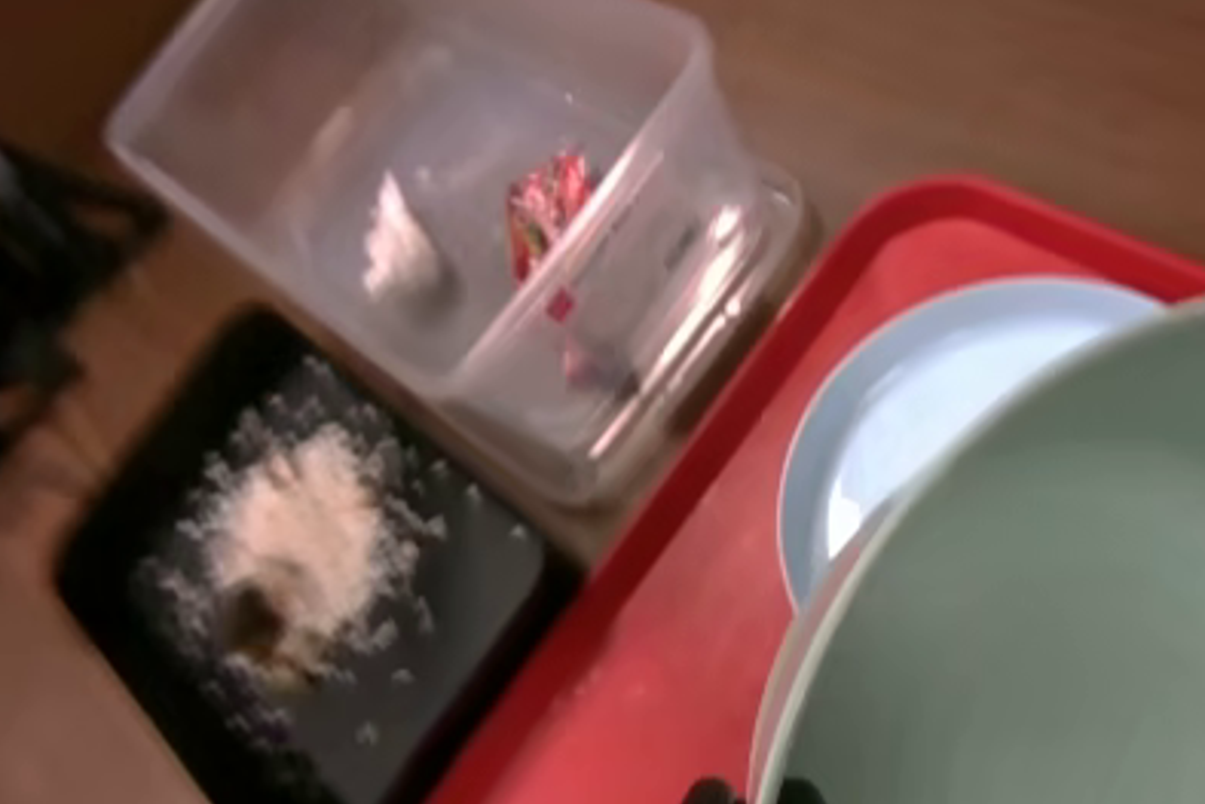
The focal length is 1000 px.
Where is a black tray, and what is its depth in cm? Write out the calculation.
Pixel: (316, 762)
Opposite edges: (176, 750), (429, 443)
Apparent span = √((429 - 176)² + (750 - 443)²) = 398 px
Physical span ≈ 17.9 cm
Distance from the camera = focal length × physical span / apparent span = 1000 × 17.9 / 398 = 45.0 cm
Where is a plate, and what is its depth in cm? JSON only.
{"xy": [940, 365], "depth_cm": 41.0}
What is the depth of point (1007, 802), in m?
0.155
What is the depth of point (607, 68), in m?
0.478
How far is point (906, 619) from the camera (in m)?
0.149
